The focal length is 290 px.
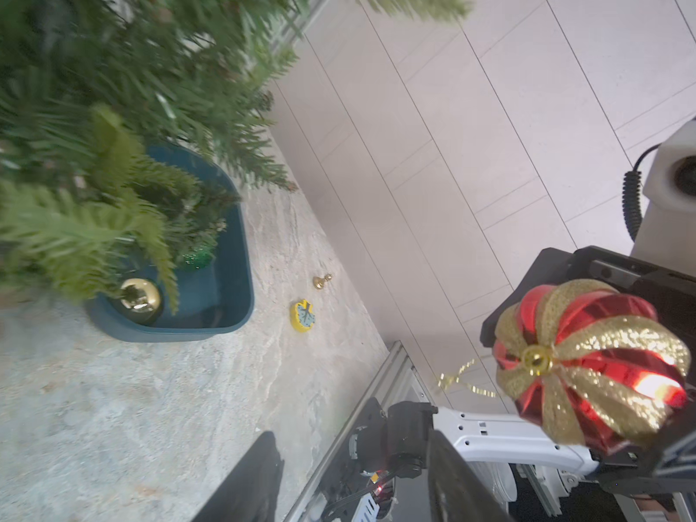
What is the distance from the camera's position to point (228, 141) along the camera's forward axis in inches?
6.87

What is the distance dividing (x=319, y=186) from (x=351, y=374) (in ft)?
1.458

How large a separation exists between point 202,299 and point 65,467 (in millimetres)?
192

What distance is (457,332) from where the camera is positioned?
689 mm

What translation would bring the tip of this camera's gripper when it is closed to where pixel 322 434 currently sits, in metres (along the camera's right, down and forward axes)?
(-0.042, 0.201, 0.356)

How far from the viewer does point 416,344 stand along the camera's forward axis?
0.747m

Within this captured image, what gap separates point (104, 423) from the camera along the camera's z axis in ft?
0.898

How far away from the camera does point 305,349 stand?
49.9 cm

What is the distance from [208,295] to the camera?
1.318 feet

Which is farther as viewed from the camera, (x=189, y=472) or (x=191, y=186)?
(x=189, y=472)

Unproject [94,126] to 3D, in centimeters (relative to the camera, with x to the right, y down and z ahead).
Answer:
(-9.5, -4.7, 11.4)

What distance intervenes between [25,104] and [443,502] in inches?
7.45

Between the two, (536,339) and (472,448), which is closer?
(536,339)

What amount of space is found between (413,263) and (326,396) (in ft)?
1.161

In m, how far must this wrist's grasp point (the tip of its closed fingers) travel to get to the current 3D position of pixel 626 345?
0.119

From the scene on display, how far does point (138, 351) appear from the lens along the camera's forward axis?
1.050 ft

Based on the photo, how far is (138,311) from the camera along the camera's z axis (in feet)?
0.966

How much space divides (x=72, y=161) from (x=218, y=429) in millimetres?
321

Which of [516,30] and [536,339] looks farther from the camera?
[516,30]

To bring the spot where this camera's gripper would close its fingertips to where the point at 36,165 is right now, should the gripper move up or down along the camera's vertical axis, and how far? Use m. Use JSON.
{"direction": "up", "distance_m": 0.087}

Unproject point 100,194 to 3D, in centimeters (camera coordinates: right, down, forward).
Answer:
(-10.4, -2.6, 12.7)

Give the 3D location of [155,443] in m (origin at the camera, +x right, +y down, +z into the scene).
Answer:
(-0.194, 0.173, 0.294)

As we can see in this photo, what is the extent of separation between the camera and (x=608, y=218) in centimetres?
52.2

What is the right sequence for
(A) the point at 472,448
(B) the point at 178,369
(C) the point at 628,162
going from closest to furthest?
1. (B) the point at 178,369
2. (A) the point at 472,448
3. (C) the point at 628,162

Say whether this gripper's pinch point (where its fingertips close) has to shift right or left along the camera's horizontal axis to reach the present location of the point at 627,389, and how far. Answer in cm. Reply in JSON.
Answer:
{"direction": "right", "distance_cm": 11.1}

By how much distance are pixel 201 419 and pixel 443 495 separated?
34.4 centimetres

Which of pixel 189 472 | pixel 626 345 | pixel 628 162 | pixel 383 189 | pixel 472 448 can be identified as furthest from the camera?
pixel 383 189
